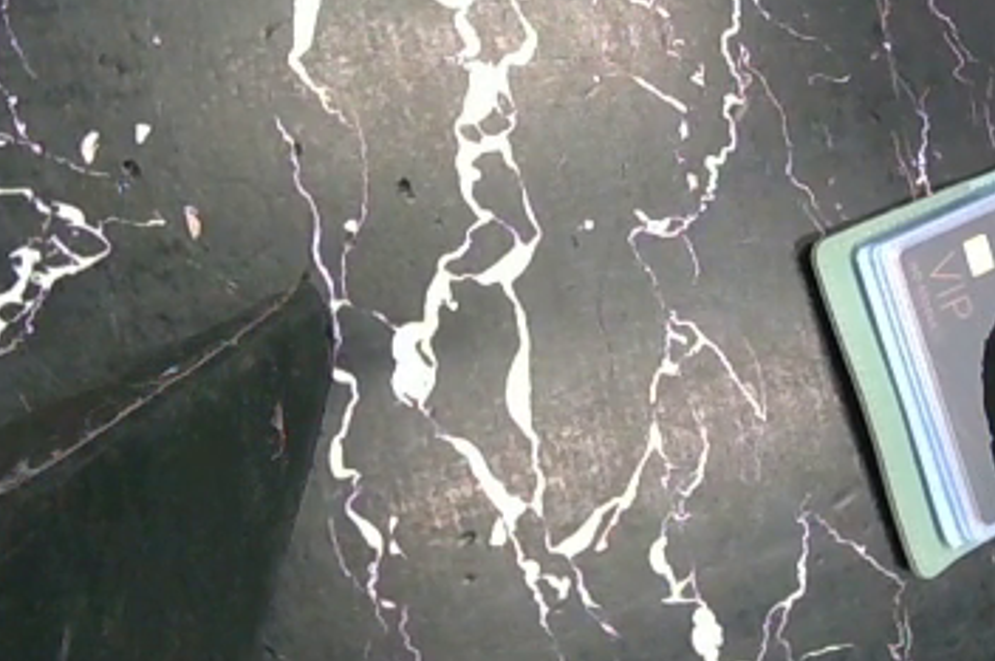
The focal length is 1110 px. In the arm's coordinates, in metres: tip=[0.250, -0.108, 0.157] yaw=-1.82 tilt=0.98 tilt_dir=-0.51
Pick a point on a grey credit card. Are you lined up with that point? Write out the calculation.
Grey credit card: at (987, 261)
Spot straight below the gripper: (458, 287)
Error right in the image ≈ 0.152 m
Error up in the image ≈ 0.008 m
Image right, in the arm's axes = (cos(yaw), sin(yaw)) = (cos(-1.82), sin(-1.82)) = (-0.247, -0.969)
Image up, in the arm's axes = (-sin(yaw), cos(yaw)) = (0.969, -0.247)
Move = error right × image right + error up × image up = 0.152 × (-0.247, -0.969) + 0.008 × (0.969, -0.247) = (-0.030, -0.149) m
New position = tip + move = (0.250, -0.108) + (-0.030, -0.149) = (0.220, -0.257) m
Length of the move = √((-0.030)² + (-0.149)²) = 0.152 m
Lined up (within 0.02 m)? 0.152 ≥ 0.02, so no
